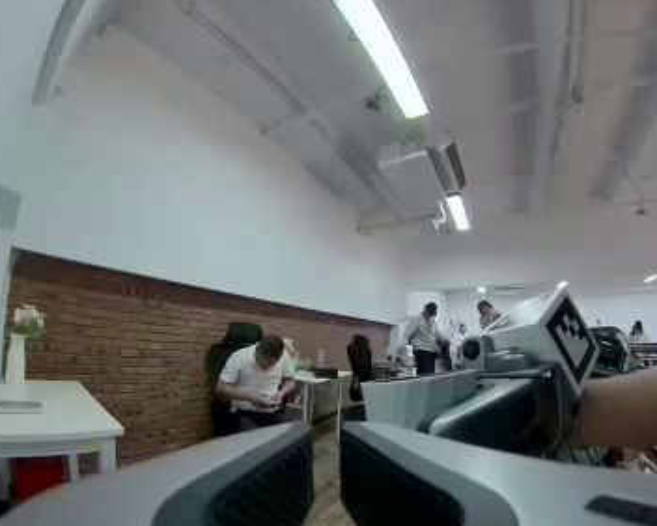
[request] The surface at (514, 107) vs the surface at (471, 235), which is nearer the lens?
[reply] the surface at (514, 107)
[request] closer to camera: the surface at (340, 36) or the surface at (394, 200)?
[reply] the surface at (340, 36)
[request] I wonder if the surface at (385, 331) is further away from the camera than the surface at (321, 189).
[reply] yes
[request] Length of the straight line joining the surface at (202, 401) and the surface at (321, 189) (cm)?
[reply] 263 centimeters
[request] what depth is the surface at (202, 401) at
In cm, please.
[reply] 189 centimeters
